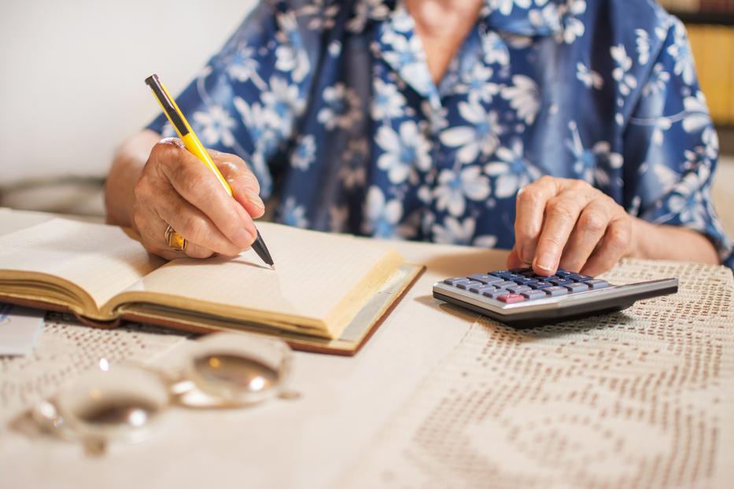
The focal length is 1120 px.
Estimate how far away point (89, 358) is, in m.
0.56
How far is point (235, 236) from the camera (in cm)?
62.7
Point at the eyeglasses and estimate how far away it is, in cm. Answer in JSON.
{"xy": [156, 392], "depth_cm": 50.0}
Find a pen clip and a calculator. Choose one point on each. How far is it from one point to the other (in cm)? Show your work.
Pen clip: pixel (167, 104), depth ≈ 65.4 cm
Calculator: pixel (544, 296), depth ≈ 59.6 cm
Difference in the image plane ≈ 23.8 cm
Depth difference = 65.4 − 59.6 = 5.8 cm
Straight-line distance = √(difference in the image plane² + depth difference²) = √(23.8² + 5.8²) = 24.5 cm
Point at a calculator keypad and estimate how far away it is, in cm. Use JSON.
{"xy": [525, 284], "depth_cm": 62.0}
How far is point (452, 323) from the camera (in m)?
0.61
